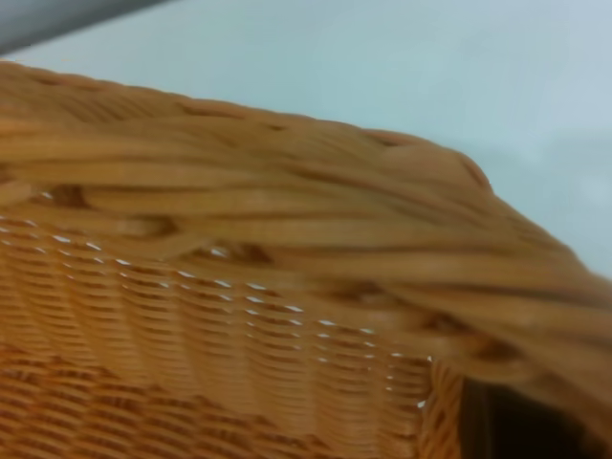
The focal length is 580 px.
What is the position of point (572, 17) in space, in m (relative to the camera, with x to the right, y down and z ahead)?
(0.200, -0.160, 0.432)

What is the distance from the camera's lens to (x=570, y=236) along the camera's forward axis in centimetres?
43.2

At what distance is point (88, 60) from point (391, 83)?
0.292 m

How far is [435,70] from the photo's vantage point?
46.0 cm

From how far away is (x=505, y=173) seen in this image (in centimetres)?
44.4

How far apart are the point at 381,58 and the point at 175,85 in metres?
0.187

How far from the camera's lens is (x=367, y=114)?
47.6 cm

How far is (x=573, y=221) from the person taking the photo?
1.414 feet

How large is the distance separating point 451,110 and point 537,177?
0.270 feet

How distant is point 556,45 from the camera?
43.5 centimetres

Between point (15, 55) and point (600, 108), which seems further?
point (15, 55)

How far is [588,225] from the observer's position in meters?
0.428

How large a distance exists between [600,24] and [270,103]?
258mm

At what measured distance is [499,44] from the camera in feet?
1.463

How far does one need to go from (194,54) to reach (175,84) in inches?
1.27

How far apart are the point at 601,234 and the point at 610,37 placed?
14.3 centimetres

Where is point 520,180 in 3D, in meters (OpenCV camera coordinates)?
(0.165, -0.041, 0.441)

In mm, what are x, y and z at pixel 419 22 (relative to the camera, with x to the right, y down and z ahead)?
(94, -168, 464)

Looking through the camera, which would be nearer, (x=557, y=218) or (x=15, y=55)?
(x=557, y=218)

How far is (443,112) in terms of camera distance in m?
0.458
